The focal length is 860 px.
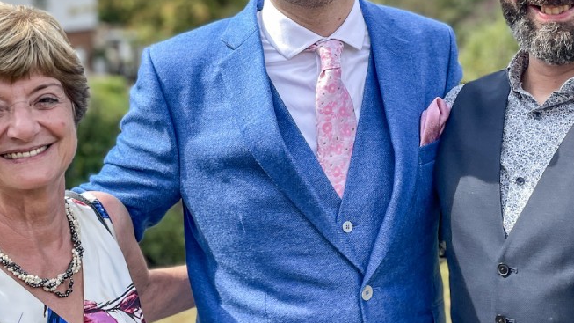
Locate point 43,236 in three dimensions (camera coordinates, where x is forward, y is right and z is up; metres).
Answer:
(2.13, -0.59, -0.18)

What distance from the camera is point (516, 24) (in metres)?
2.20

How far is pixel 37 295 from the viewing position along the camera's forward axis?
2049 mm

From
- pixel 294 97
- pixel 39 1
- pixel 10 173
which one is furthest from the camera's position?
pixel 39 1

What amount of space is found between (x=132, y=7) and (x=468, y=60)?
9.67 metres

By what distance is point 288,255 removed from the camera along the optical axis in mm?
2281

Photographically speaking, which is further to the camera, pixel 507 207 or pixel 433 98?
pixel 433 98

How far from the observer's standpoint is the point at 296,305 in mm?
2269

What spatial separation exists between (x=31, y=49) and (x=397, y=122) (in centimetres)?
97

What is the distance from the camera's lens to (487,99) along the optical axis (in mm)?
2274

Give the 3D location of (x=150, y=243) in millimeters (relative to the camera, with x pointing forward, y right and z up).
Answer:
(7365, -1143, -683)

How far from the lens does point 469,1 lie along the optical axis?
22.1 meters

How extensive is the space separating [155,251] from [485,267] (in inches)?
218

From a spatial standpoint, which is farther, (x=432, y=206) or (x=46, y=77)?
(x=432, y=206)

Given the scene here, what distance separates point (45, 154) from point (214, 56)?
0.58 m

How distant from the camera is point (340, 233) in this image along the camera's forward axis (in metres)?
2.26

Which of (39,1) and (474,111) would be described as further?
(39,1)

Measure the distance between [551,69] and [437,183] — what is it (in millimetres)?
443

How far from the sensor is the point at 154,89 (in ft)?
7.88

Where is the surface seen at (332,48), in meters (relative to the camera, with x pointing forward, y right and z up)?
(2.42, 0.13, 0.32)

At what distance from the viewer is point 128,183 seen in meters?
2.42

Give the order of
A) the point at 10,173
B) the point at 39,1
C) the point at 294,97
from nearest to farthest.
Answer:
the point at 10,173 → the point at 294,97 → the point at 39,1

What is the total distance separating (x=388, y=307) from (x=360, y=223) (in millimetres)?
231
